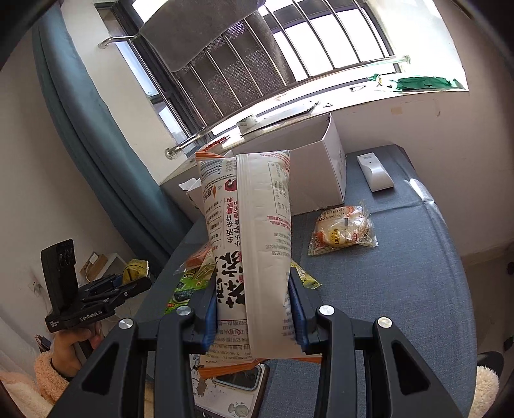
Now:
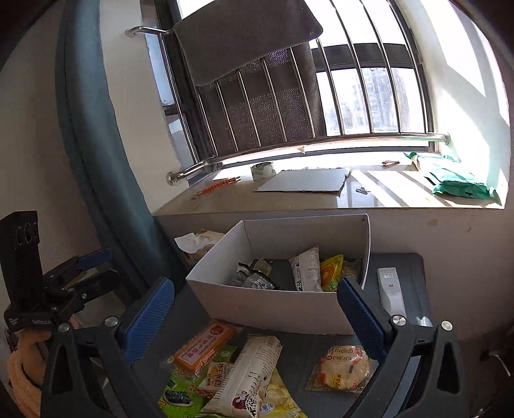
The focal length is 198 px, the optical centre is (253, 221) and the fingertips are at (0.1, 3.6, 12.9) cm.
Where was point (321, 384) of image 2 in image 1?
[322, 244]
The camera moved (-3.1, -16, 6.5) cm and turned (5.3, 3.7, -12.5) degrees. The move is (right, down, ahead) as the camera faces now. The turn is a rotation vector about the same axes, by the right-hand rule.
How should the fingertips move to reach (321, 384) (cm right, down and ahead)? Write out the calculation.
Match in image 1: (322, 244)
Lens distortion: too large to triangulate
Depth by eye ≈ 20.1 cm
Right of the camera ≈ 9.9 cm
Down from the camera ≈ 23.4 cm
Offset = (right, down, depth) - fingertips = (9.9, 23.4, 20.1) - (0.1, 3.6, 12.9) = (9.8, 19.8, 7.2) cm
Between the fingers? no
